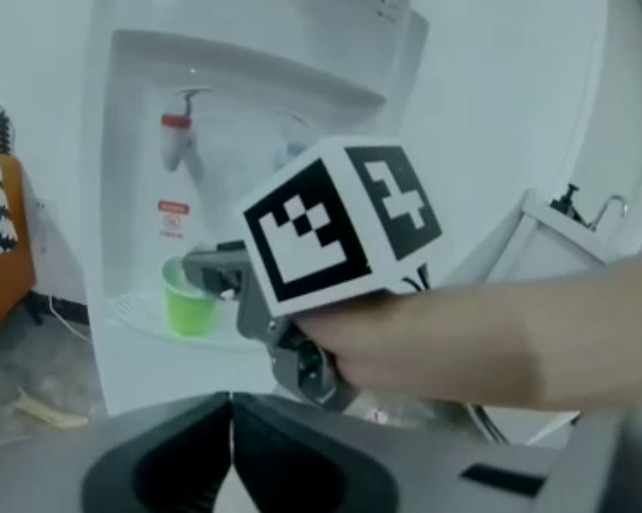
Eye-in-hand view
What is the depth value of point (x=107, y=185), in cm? ~18.7 cm
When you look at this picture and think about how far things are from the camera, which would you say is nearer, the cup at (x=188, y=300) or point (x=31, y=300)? the cup at (x=188, y=300)
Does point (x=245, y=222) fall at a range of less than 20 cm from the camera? yes
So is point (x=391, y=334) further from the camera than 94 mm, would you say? yes
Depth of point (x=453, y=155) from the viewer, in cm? ~65.5 cm
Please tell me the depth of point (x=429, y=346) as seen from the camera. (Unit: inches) ~4.9 in
